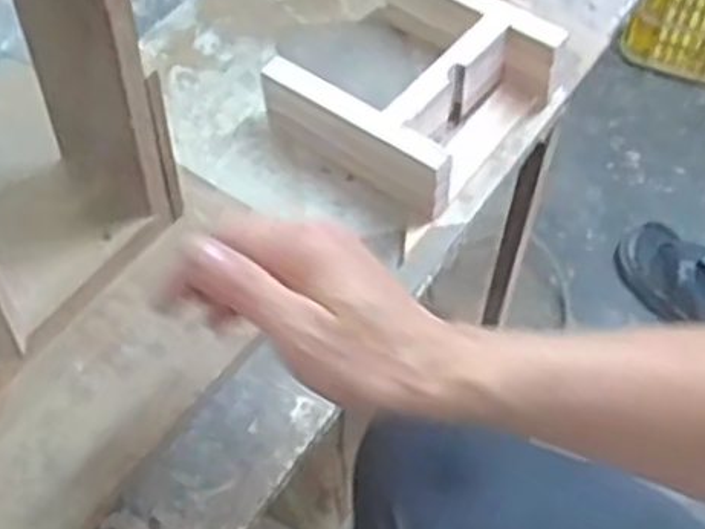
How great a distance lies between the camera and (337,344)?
0.42m

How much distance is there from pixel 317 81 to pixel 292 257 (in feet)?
0.86

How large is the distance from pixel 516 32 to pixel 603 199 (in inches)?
35.95

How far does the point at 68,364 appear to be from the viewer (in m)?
0.59

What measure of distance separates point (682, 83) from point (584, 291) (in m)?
0.48

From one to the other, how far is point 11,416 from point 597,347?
0.34 meters

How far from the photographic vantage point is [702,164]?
62.36 inches

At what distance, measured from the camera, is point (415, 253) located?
0.66 m

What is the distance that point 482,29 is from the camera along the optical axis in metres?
0.70

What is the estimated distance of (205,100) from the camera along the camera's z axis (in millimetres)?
727

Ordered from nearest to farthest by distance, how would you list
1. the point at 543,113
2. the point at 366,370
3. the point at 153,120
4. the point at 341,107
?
the point at 366,370, the point at 153,120, the point at 341,107, the point at 543,113

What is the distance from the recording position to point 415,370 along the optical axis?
1.408 ft

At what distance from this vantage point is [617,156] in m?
1.62

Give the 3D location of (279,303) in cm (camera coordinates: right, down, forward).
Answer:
(-3.2, 1.7, 42.4)

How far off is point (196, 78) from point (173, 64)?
3.1 cm

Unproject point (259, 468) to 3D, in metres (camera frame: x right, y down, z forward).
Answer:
(-0.055, 0.121, 0.574)

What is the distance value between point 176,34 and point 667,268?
889mm

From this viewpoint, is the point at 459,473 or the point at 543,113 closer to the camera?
the point at 459,473

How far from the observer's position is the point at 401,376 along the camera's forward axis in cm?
42.7

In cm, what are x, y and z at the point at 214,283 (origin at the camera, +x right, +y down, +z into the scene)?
(-6.1, 0.8, 42.8)

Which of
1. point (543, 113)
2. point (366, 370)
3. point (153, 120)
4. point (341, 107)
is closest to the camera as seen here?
point (366, 370)

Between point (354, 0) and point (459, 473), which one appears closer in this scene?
point (459, 473)

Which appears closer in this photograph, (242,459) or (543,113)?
(242,459)
